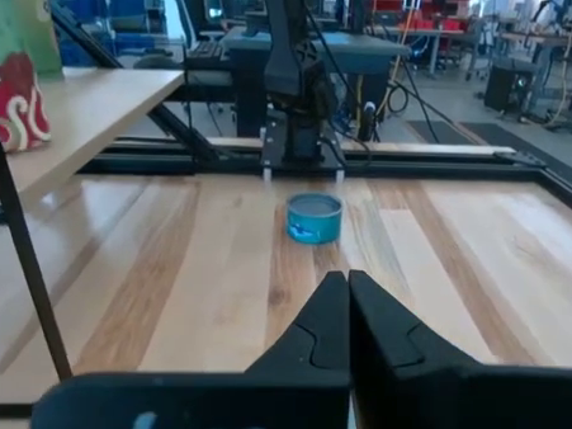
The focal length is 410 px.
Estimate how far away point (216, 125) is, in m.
1.08
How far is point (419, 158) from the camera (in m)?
0.67
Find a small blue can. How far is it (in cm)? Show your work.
Position in the image: (313, 207)
Edges: (287, 218), (340, 218)
Span in the image = 340 - 287 = 53 px
Physical span ≈ 6.0 cm
Distance from the camera = focal length × physical span / span in the image = 410 × 6.0 / 53 = 46.4 cm
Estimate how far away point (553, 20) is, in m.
4.01
